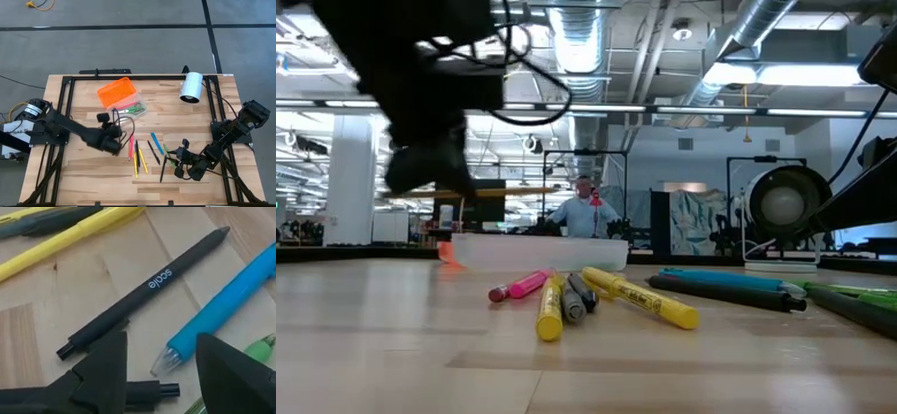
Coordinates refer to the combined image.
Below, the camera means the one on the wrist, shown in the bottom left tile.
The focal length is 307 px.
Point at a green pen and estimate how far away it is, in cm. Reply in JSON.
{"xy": [259, 347], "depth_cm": 15.4}
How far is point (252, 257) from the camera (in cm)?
20.5
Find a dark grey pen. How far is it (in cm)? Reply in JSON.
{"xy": [86, 210], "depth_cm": 23.1}
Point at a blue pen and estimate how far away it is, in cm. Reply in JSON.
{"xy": [236, 299], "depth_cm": 17.3}
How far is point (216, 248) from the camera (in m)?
0.212
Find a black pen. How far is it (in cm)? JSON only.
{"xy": [147, 290], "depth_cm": 18.1}
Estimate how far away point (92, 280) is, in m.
0.196
